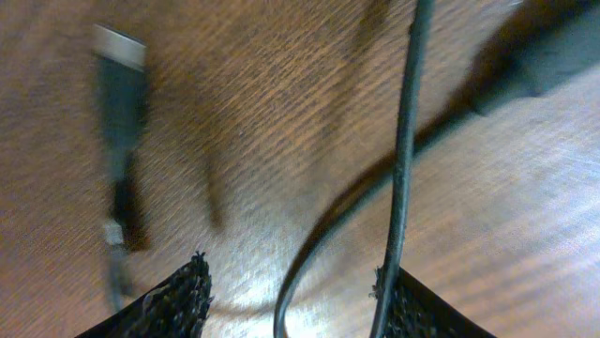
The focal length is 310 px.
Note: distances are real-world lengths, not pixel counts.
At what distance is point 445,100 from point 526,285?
0.081 meters

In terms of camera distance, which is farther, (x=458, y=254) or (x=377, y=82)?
(x=458, y=254)

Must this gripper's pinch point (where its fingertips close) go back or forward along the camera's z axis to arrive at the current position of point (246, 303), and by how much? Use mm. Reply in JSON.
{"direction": "forward", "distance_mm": 23}

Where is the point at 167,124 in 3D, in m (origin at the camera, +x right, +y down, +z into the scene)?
(-0.039, -0.013, 0.088)

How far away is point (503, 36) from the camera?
75 millimetres

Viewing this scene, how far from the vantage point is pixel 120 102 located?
0.084 meters

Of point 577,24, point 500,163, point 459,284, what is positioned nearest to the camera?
point 577,24

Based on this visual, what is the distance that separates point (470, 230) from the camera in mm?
101

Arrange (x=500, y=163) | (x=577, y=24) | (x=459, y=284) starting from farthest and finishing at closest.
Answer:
(x=459, y=284) > (x=500, y=163) > (x=577, y=24)

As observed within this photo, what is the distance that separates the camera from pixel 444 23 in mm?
75

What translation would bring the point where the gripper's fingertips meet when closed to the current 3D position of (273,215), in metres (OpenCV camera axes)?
(-0.008, -0.019, 0.005)

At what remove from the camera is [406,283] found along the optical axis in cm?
8.0

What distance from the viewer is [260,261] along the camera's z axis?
4.29 inches

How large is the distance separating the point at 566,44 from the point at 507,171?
0.036m

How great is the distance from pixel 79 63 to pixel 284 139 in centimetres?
5.9

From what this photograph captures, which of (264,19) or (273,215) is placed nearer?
(264,19)

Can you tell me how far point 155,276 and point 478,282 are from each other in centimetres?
12.0

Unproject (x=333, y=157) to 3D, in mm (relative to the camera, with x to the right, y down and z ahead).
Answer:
(10, -4, 91)

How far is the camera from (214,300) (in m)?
0.118

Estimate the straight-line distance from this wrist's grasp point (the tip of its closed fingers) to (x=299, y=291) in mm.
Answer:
23

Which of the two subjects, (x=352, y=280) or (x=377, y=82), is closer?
(x=377, y=82)

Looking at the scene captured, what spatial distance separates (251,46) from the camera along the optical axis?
0.078 meters

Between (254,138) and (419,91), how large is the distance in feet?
0.156

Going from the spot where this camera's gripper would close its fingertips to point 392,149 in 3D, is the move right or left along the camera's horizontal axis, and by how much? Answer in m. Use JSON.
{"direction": "right", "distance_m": 0.028}

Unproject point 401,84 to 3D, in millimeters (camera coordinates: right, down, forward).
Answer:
(27, -23, 81)

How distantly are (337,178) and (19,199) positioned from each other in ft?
0.346

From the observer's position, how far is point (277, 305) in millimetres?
118
